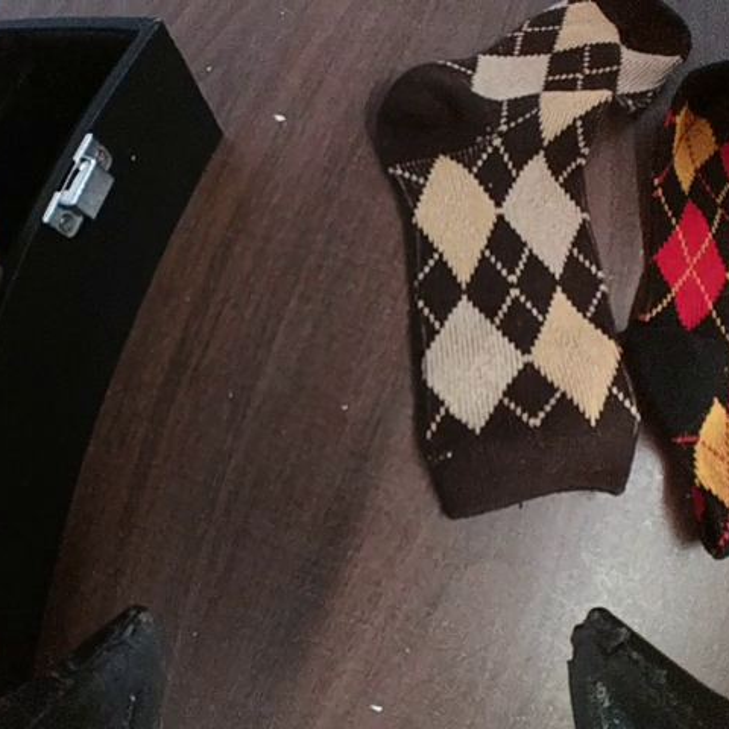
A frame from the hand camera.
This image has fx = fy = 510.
A gripper heading camera-left to come level with the sock at column 527, row 413 halts here. Which error is this, stopped short or overshot?
Overshot
To put the black case at column 18, row 91 at the image centre by turning the camera, should the camera turn left or right?
Left
